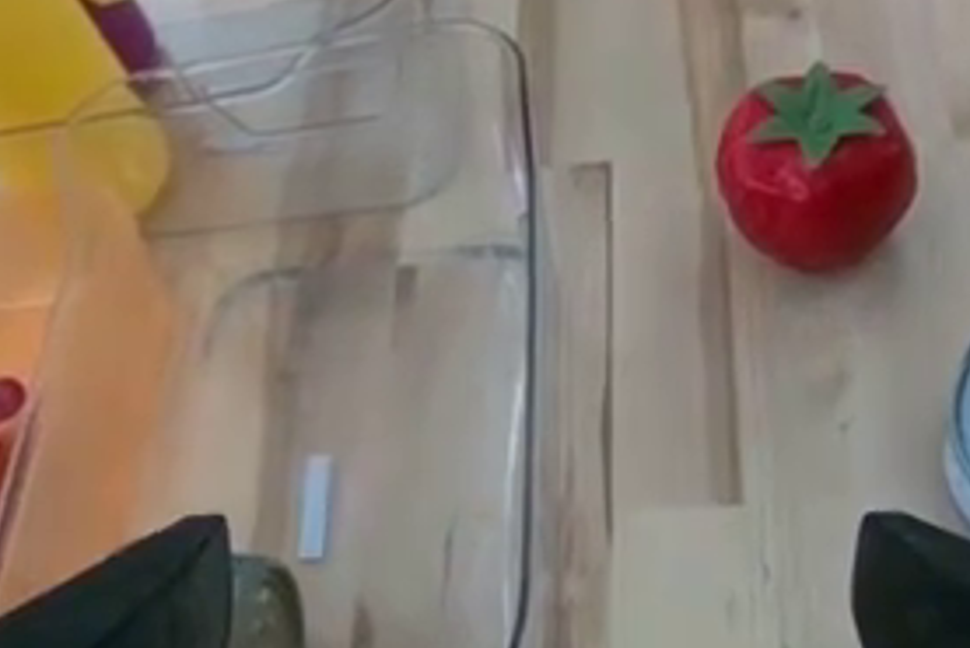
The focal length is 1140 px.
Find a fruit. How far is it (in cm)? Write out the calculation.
Position in the image: (814, 148)
Opposite edges: (772, 80), (861, 259)
Size in the image = sqrt((861 - 772)^2 + (259 - 80)^2) = 200 px
Physical size: about 6.8 cm
Distance = focal length * physical size / size in the image = 1140 * 6.8 / 200 = 38.8 cm
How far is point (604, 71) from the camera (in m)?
0.493
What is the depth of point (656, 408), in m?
0.401
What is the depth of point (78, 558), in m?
0.396
